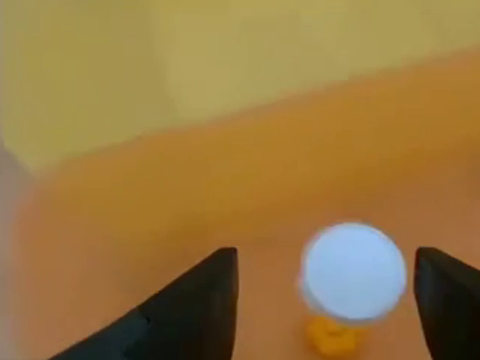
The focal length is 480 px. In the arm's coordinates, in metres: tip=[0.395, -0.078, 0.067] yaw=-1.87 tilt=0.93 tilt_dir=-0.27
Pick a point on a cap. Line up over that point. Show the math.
Cap: at (354, 277)
Where the gripper would land: (323, 290)
Gap right in the picture ≈ 0.009 m
Gap up in the picture ≈ 0.003 m
Picture right, in the arm's axes = (cos(yaw), sin(yaw)) = (cos(-1.87), sin(-1.87)) = (-0.295, -0.956)
Picture up, in the arm's axes = (-sin(yaw), cos(yaw)) = (0.956, -0.295)
Move = gap right × picture right + gap up × picture up = 0.009 × (-0.295, -0.956) + 0.003 × (0.956, -0.295) = (0.000, -0.009) m
Target = tip + move = (0.395, -0.078) + (0.000, -0.009) = (0.395, -0.087) m
Distance to move = √(0.000² + (-0.009)²) = 0.009 m
Lined up already (within 0.02 m)? 0.009 < 0.02, so yes
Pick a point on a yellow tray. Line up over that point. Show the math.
Yellow tray: at (177, 18)
Where the gripper would land: (323, 290)
Gap right in the picture ≈ -0.070 m
Gap up in the picture ≈ 0.177 m
Picture right, in the arm's axes = (cos(yaw), sin(yaw)) = (cos(-1.87), sin(-1.87)) = (-0.295, -0.956)
Picture up, in the arm's axes = (-sin(yaw), cos(yaw)) = (0.956, -0.295)
Move = gap right × picture right + gap up × picture up = -0.070 × (-0.295, -0.956) + 0.177 × (0.956, -0.295) = (0.190, 0.015) m
Target = tip + move = (0.395, -0.078) + (0.190, 0.015) = (0.585, -0.063) m
Distance to move = √(0.190² + 0.015²) = 0.191 m
Lined up already (within 0.02 m)? 0.191 ≥ 0.02, so no
